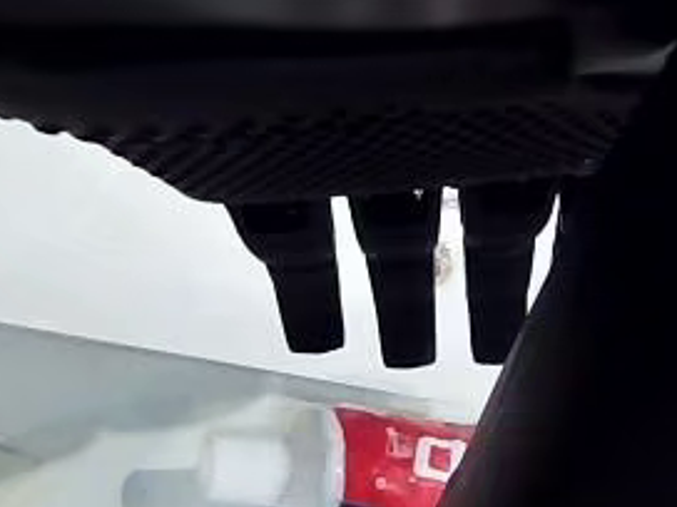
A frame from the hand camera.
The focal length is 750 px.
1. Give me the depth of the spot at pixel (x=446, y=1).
5.4 centimetres
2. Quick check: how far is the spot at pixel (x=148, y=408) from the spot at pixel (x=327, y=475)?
5.1 centimetres
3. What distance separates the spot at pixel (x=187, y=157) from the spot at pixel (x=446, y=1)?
3.2 centimetres
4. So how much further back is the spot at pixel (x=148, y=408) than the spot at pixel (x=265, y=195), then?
11.9 centimetres
